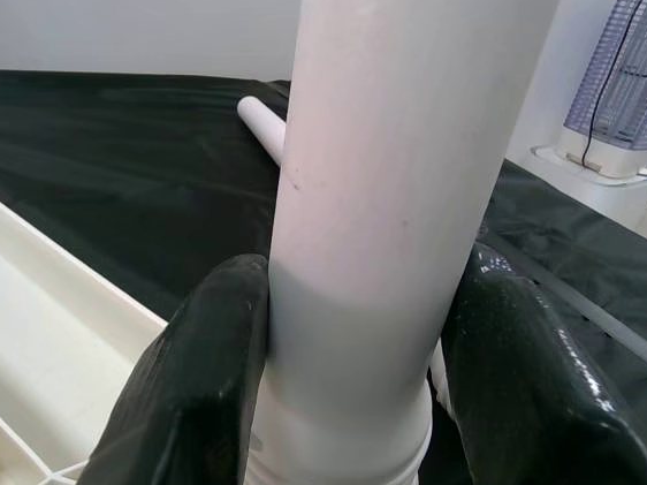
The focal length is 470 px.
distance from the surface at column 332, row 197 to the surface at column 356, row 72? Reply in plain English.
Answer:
The distance of the surface at column 332, row 197 from the surface at column 356, row 72 is about 0.7 inches.
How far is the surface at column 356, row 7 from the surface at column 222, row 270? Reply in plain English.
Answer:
Taking depth into account, the surface at column 356, row 7 and the surface at column 222, row 270 are 1.9 inches apart.
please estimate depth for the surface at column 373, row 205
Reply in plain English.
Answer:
The surface at column 373, row 205 appears at a camera distance of 2.7 inches.
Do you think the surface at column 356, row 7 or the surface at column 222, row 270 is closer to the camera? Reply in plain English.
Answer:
The surface at column 356, row 7 and the surface at column 222, row 270 differ in depth, and the closer of them is the surface at column 356, row 7.
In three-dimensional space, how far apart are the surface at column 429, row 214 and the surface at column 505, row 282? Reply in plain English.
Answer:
Straight-line distance, the surface at column 429, row 214 to the surface at column 505, row 282: 0.7 inches.
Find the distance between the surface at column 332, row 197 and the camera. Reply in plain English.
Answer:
From the look of it, the surface at column 332, row 197 is 2.7 inches from the camera.
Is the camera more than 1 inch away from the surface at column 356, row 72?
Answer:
Yes
